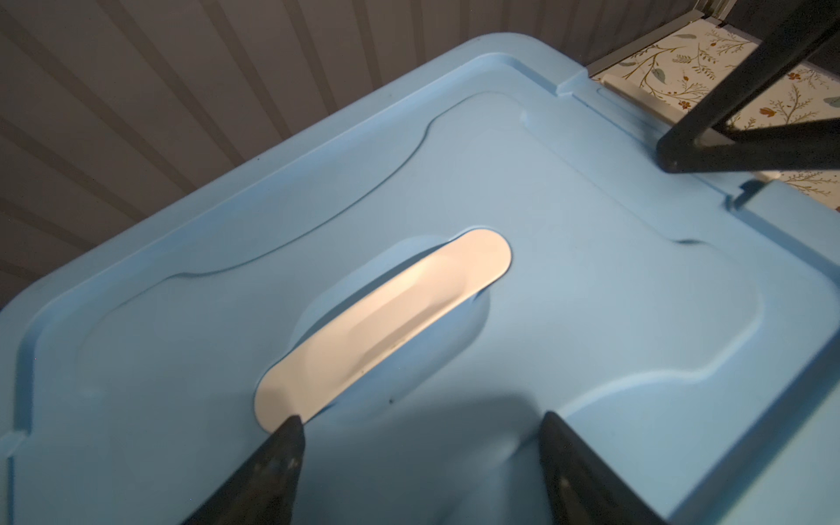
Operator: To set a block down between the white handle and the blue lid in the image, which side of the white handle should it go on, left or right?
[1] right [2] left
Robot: 1
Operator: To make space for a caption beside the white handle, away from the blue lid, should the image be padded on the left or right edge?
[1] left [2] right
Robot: 1
